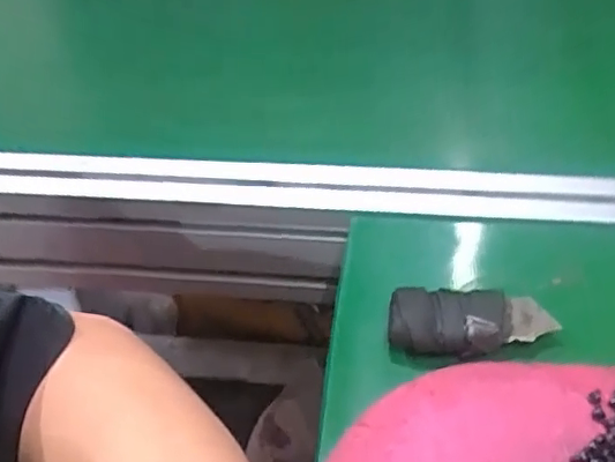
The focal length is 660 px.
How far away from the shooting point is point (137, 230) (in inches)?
16.09

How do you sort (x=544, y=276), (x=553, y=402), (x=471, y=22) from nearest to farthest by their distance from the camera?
(x=553, y=402) < (x=544, y=276) < (x=471, y=22)

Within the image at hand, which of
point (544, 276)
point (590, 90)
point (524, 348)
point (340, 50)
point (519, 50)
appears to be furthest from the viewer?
point (590, 90)

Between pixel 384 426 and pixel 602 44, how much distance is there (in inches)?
31.00

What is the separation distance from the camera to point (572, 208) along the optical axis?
0.364 m

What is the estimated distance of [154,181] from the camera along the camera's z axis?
403 millimetres

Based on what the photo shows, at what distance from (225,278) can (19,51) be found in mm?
646

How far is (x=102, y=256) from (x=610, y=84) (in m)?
0.755

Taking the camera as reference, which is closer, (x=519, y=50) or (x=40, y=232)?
(x=40, y=232)

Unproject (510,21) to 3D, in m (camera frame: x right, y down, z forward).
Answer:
(0.227, -0.234, 0.732)

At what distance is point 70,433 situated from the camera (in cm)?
22.8

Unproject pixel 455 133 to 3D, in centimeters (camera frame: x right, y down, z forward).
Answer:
(19.1, -12.6, 85.0)

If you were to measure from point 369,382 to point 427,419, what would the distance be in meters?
0.032

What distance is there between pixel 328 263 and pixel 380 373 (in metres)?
0.127

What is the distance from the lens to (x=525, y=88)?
0.828 metres

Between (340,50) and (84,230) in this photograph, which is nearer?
(84,230)

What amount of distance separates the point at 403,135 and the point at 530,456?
26.22 inches

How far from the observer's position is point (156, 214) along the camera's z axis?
395 mm

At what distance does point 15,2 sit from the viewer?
0.831 metres

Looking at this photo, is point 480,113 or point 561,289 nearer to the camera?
point 561,289

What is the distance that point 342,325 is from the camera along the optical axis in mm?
307

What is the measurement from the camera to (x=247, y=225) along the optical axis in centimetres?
39.2

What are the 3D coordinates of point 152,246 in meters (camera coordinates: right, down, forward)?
(-0.097, 0.010, 0.419)
